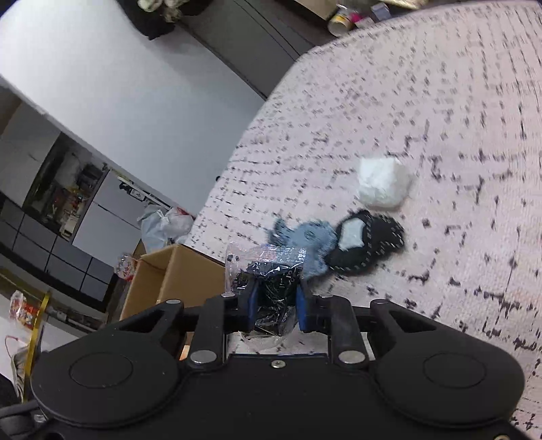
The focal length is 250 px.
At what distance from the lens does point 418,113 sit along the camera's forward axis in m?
0.22

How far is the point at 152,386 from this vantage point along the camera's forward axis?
4.1 centimetres

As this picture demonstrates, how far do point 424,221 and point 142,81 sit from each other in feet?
4.86

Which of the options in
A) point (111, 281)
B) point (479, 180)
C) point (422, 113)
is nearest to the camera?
point (479, 180)

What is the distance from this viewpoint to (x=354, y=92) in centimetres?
32.7

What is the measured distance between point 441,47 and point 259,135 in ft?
1.20

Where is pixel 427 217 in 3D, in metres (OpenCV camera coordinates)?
(0.114, -0.004, 0.170)

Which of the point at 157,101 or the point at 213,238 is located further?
the point at 157,101

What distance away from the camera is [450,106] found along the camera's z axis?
192 millimetres

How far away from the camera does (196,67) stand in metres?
1.27

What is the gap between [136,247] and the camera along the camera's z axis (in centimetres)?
227.4

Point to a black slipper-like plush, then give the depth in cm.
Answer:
[369,240], 18.3 cm

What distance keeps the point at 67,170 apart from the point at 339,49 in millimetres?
2898

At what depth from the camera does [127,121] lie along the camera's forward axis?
109.0cm

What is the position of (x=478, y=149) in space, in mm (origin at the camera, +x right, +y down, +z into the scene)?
(163, -60, 152)

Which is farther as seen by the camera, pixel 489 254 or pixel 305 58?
pixel 305 58

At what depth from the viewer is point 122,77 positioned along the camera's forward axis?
100.5 centimetres

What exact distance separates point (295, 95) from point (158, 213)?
1.18 meters

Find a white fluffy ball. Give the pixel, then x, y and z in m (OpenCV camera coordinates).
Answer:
(384, 183), at (0.084, -0.031, 0.186)
